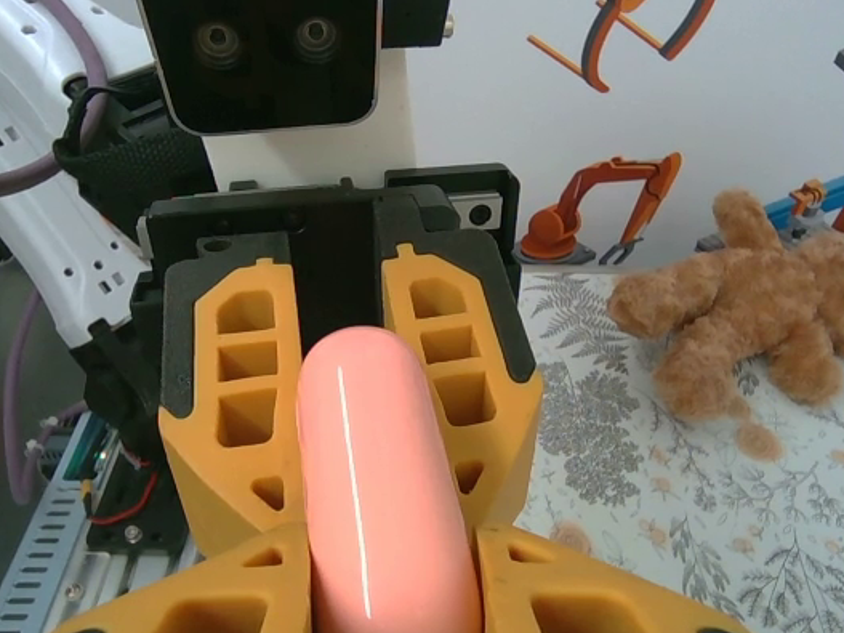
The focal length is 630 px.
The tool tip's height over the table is 13.7 inches.
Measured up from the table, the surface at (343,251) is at 13.6 inches.
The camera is 17.2 inches above the table.
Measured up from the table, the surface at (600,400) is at 0.0 inches.
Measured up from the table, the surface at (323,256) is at 13.5 inches.
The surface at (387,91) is 14.8 inches above the table.
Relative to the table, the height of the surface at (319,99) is 15.1 inches.
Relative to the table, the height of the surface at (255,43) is 15.6 inches.
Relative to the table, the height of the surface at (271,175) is 13.9 inches.
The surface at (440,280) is 14.0 inches above the table.
